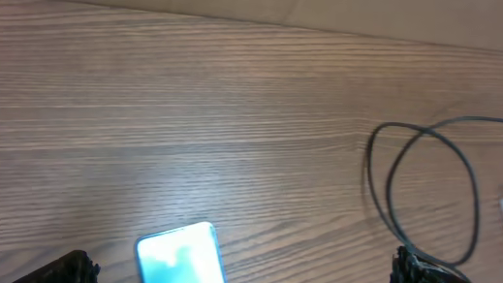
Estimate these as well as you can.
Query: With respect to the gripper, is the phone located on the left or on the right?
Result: Left
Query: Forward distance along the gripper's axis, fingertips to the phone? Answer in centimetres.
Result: ~15.9 centimetres
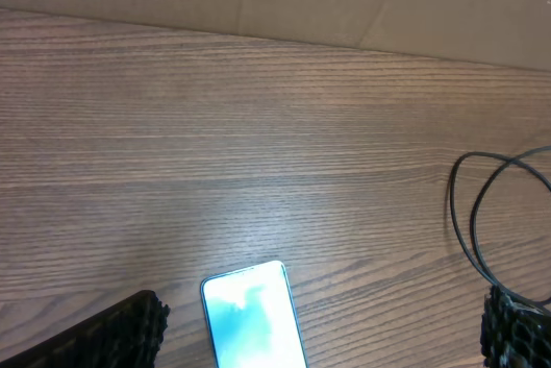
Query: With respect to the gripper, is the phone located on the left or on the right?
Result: Left
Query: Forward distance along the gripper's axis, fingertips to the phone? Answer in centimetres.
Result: ~15.3 centimetres
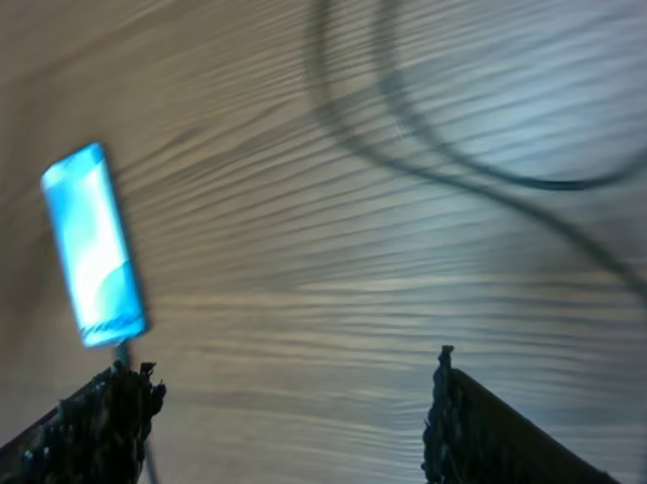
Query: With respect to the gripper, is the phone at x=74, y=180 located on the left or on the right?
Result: Left
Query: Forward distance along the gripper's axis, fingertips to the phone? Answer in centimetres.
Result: ~29.5 centimetres
